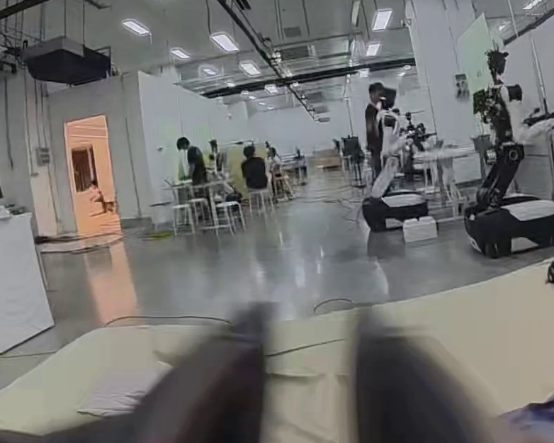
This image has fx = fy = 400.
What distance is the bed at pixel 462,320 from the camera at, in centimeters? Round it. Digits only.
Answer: 98
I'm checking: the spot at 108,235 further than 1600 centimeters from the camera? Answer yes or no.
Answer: No.
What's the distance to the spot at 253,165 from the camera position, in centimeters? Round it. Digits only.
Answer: 682
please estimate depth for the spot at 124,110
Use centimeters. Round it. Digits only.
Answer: 718
